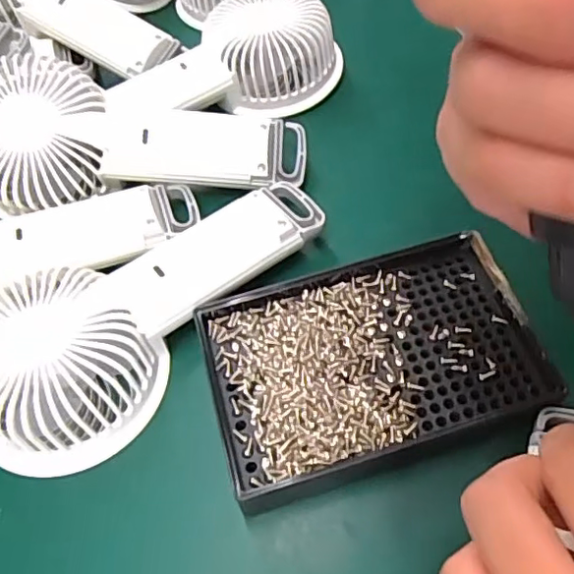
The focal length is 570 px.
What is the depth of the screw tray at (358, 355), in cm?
25.1
